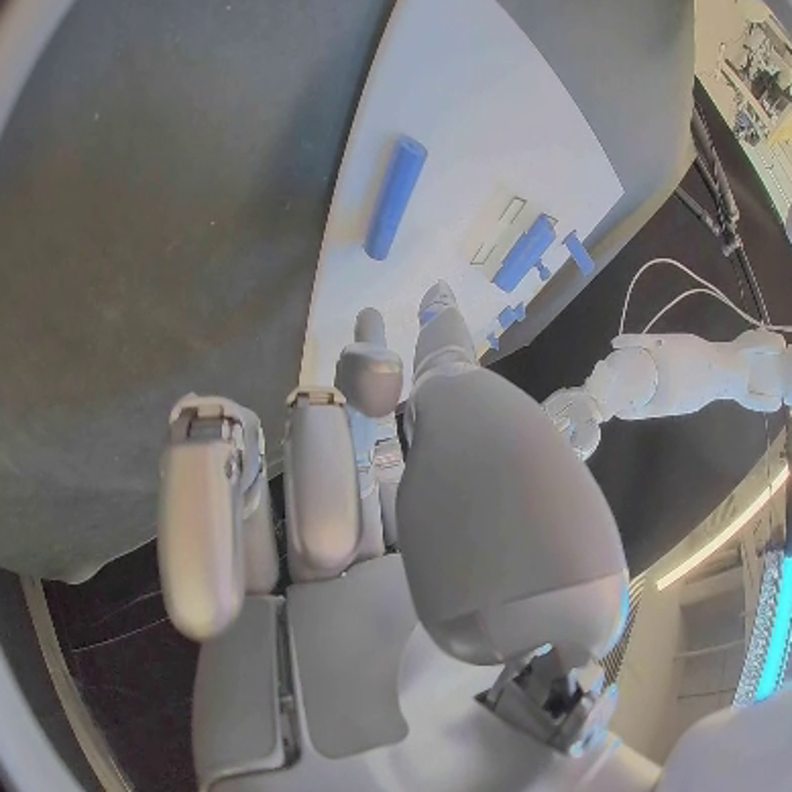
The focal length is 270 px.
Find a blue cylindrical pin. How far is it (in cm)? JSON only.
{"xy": [408, 155], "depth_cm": 9.5}
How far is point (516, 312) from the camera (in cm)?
37.7
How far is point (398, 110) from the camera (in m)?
0.089
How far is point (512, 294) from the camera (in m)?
0.329
